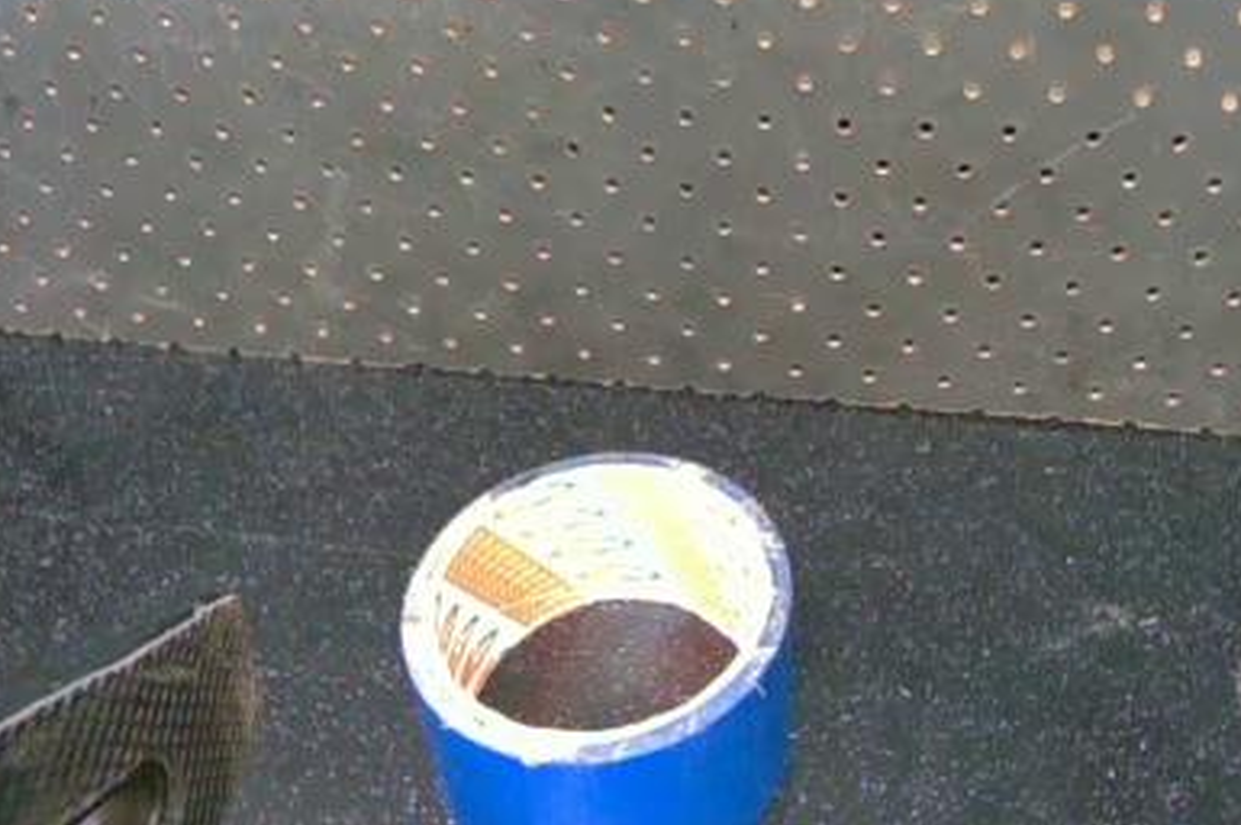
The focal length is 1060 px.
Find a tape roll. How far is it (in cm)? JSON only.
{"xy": [597, 617], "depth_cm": 29.7}
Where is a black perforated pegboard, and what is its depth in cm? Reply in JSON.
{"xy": [1139, 62], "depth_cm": 31.1}
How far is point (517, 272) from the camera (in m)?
0.376
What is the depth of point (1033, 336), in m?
0.356
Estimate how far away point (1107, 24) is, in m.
0.308
